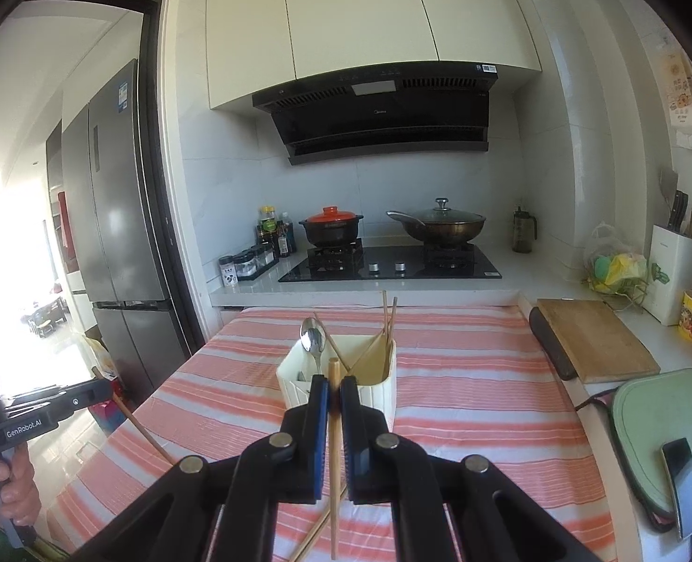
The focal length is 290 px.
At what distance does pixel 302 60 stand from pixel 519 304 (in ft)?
3.53

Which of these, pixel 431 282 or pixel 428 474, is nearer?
pixel 428 474

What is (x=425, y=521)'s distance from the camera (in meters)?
0.04

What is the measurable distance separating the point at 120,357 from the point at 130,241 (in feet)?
2.74

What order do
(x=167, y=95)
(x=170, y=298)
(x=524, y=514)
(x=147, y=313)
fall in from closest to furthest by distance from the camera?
(x=524, y=514)
(x=167, y=95)
(x=170, y=298)
(x=147, y=313)

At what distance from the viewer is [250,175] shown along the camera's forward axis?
1.27 m

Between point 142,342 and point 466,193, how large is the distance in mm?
1681

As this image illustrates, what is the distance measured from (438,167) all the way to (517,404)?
3.539ft

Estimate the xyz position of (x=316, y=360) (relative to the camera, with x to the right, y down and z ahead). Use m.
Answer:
(-0.049, 0.131, 0.466)

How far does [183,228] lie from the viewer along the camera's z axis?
2.783ft

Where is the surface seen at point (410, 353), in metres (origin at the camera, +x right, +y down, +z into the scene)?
(0.142, 0.155, 0.606)

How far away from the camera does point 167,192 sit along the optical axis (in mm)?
798

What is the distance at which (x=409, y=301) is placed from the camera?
2.673 ft

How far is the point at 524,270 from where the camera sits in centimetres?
86.8

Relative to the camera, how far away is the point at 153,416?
45.2 cm

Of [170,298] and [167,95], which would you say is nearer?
[167,95]

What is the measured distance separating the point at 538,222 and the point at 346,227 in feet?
2.61

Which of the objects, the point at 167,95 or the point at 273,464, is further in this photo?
the point at 167,95

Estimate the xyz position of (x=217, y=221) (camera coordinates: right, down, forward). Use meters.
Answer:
(-0.498, -0.241, 1.037)

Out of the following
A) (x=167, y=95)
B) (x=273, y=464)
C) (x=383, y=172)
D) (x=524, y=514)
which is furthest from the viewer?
(x=383, y=172)

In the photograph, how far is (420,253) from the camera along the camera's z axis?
3.813ft

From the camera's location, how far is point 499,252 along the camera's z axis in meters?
1.10

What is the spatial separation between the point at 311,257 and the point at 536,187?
98.0cm
